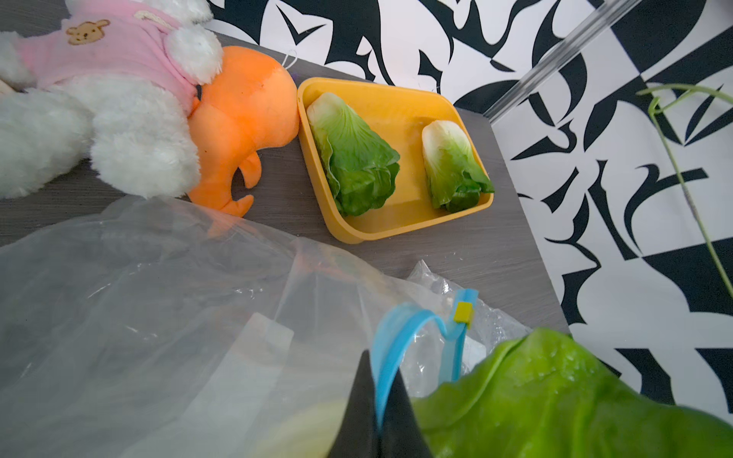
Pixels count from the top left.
nearer the camera, the yellow tray at (x=396, y=94) or the point at (x=230, y=141): the point at (x=230, y=141)
the point at (x=129, y=45) camera range: 238 mm
the point at (x=407, y=60) observed depth: 562 mm
the point at (x=619, y=147)/the point at (x=122, y=78) closer to camera: the point at (x=122, y=78)
camera-to-point at (x=611, y=117) distance: 557 mm
the point at (x=643, y=73) depth from viewpoint: 512 mm
